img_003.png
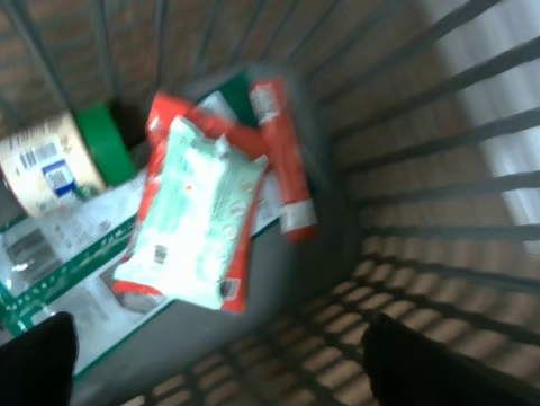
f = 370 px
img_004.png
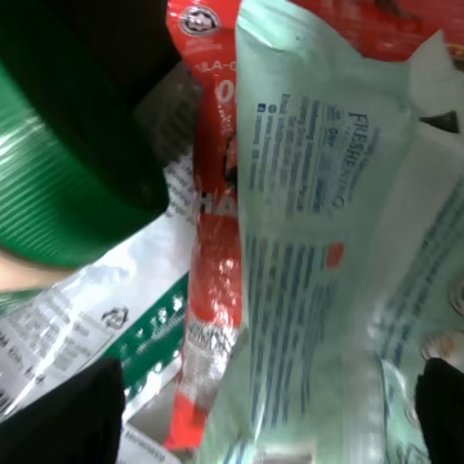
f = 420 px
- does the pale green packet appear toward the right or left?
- right
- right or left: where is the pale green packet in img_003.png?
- left
